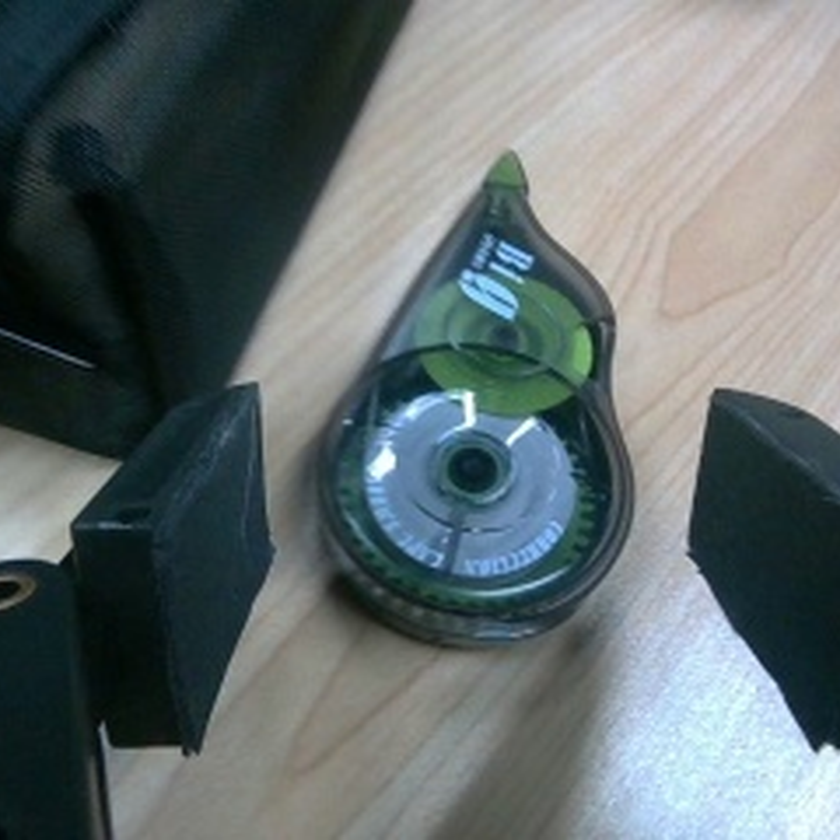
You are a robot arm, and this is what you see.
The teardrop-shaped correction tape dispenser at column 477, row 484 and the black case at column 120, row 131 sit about 69 mm from each other.
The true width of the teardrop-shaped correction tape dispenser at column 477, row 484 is 47 mm.
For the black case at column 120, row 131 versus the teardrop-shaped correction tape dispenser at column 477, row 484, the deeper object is the teardrop-shaped correction tape dispenser.
